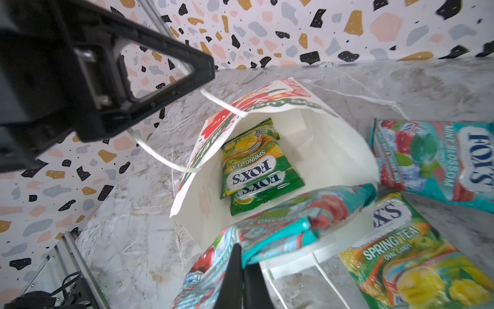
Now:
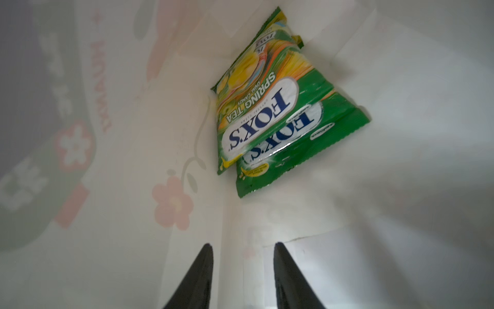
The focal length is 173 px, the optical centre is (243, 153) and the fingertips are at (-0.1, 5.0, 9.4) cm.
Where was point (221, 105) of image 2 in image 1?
[228, 158]
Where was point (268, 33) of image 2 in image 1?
[263, 129]
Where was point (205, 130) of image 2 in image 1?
[216, 170]
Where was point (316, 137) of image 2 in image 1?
[280, 188]
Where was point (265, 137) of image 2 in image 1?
[253, 182]
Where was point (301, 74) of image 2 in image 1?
[278, 156]
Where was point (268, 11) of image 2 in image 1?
[264, 117]
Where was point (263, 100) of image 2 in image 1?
[256, 162]
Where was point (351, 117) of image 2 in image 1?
[297, 181]
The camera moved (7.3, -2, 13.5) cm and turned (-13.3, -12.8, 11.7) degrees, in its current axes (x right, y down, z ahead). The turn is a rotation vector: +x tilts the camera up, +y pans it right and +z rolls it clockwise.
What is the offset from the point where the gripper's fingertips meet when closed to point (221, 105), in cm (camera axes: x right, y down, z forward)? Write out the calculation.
Match in image 1: (228, 158)
Lens distortion: small
Without the rotation = (228, 158) rotated by (13.3, 12.8, -11.7) degrees = (264, 116)
Shift in x = 264 - 221 = 43 px
Pixels from centre = 264 - 243 = 21 px
Depth = (focal length * move right - pixels from centre * move ahead) / shift = (173 * 7.3 - 21 * 13.5) / 43 = (1262.9 - 283.5) / 43 = 979.4 / 43 = 22.8 cm
Right of the camera ~ -2.9 cm
Down from the camera ~ -5.8 cm
From the fingertips = (right, down, depth) - fingertips = (-2.9, -5.8, 22.8) - (-0.1, 5.0, 9.4) = (-2.8, -10.8, 13.4) cm
Between the fingers? no
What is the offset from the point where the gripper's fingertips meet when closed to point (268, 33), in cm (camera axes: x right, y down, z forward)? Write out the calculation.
Match in image 1: (263, 129)
Lens distortion: small, but non-square pixels can throw off triangulation
Estimated depth ~ 20.0 cm
Right of the camera ~ 3.0 cm
Down from the camera ~ -13.0 cm
From the fingertips = (right, down, depth) - fingertips = (3.0, -13.0, 20.0) - (-0.1, 5.0, 9.4) = (3.1, -18.0, 10.6) cm
Between the fingers? no
